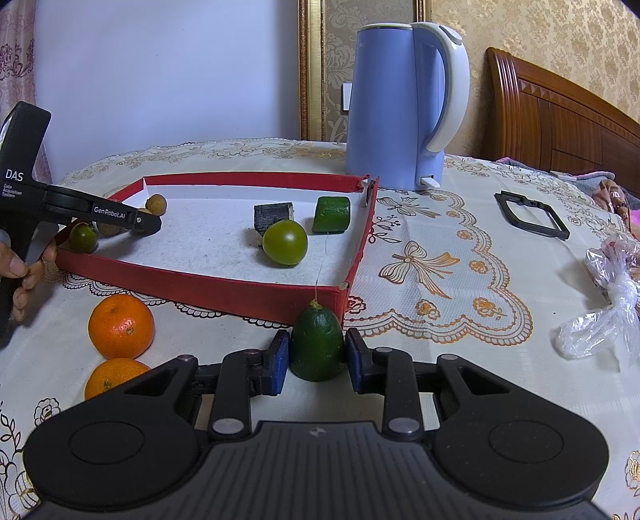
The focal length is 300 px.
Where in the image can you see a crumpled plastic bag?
(612,288)

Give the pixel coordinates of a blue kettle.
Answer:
(396,108)

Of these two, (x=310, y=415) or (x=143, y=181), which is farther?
(x=143, y=181)

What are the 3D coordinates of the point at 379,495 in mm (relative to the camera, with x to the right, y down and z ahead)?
(10, 38, 38)

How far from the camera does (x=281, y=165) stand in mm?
475

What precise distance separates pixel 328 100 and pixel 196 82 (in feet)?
1.558

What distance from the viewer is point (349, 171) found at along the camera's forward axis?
425mm

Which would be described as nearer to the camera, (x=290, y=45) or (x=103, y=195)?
(x=103, y=195)

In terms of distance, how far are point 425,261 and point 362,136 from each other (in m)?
0.218

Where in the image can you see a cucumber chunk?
(331,215)

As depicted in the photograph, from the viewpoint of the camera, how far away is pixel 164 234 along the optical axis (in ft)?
0.938

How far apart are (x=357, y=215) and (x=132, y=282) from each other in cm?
21.9

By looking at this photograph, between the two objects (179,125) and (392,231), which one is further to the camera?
(179,125)

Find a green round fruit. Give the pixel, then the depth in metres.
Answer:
(285, 242), 0.222 metres

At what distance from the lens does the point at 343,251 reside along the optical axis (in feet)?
0.826

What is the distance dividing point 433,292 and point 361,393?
0.134 meters

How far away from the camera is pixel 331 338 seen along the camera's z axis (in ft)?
0.426

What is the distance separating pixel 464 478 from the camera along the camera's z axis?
0.038m

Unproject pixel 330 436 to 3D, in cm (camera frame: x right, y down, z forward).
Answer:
(0.3, 3.4, 5.4)

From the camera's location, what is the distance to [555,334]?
16.3cm

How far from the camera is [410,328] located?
181 mm
